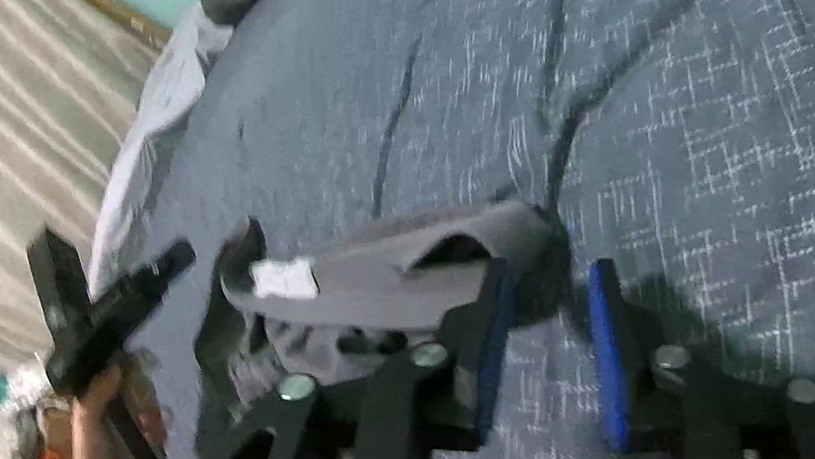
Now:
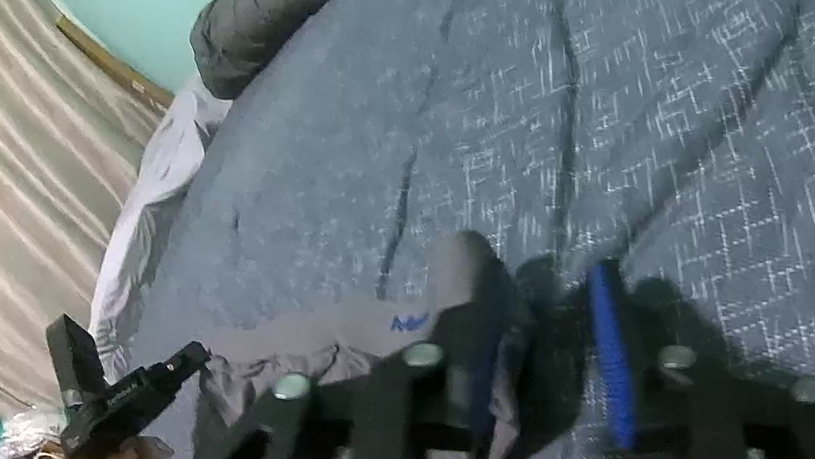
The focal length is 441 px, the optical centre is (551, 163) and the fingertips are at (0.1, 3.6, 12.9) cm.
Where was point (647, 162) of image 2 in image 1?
[626, 20]
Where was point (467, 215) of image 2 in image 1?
[466, 81]
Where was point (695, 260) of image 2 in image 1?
[664, 96]
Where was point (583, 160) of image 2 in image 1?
[571, 26]
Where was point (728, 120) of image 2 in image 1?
out of view
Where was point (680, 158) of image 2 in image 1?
[654, 17]
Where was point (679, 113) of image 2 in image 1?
out of view
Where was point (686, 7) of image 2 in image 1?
out of view
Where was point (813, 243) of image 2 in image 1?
[768, 83]
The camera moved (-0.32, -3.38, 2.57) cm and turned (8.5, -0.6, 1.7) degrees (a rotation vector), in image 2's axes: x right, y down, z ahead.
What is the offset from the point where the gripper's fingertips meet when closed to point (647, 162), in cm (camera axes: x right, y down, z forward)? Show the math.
Same point in image 1: (626, 20)
Lens distortion: too large to triangulate
Estimated depth ~ 16.4 cm
Right of the camera = (x - centre x) * depth / focal length = (647 - 551) * 16.4 / 441 = 3.6 cm
Down from the camera = (y - centre y) * depth / focal length = (162 - 163) * 16.4 / 441 = 0.0 cm
Offset = (right, down, depth) - fingertips = (3.6, 0.0, 16.4) - (0.1, 3.6, 12.9) = (3.5, -3.6, 3.5) cm
Would closing now pinch that exact spot? no
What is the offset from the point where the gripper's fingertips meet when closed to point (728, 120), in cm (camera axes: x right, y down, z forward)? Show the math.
Same point in image 1: out of view, so can't triangulate
Estimated depth ~ 15.3 cm
Right of the camera ~ 6.6 cm
Down from the camera ~ -1.6 cm
Offset = (right, down, depth) - fingertips = (6.6, -1.6, 15.3) - (0.1, 3.6, 12.9) = (6.5, -5.2, 2.4) cm
Would closing now pinch that exact spot? no
